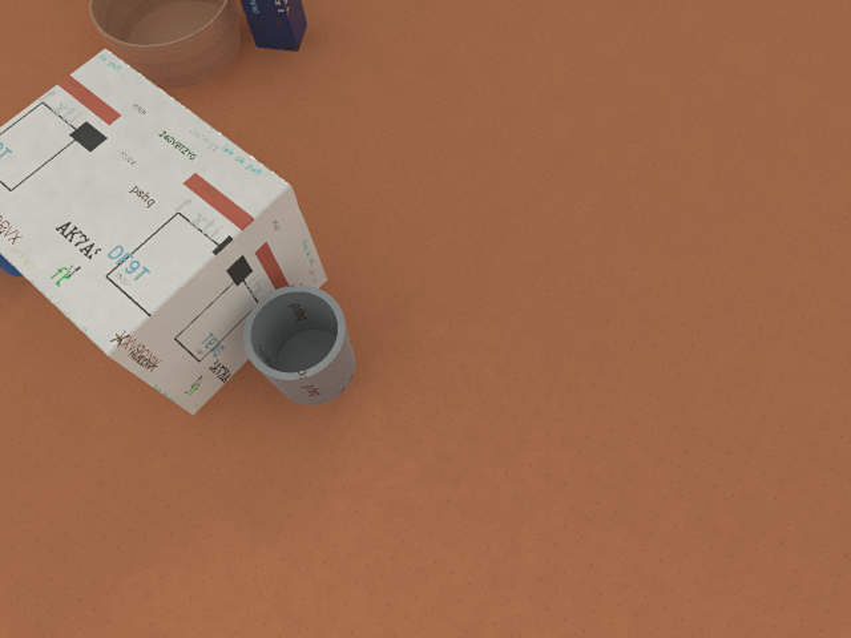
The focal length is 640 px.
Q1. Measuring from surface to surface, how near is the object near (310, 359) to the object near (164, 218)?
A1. 6 mm.

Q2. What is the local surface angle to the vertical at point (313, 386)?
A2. 2°.

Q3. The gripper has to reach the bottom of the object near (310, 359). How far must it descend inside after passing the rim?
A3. 44 mm.

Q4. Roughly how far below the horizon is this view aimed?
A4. 67°.

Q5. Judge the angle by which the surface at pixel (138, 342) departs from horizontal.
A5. 90°.

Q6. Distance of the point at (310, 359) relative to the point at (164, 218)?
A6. 106 mm.

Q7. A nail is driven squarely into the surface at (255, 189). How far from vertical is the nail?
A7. 0°.

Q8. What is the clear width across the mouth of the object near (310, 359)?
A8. 41 mm.

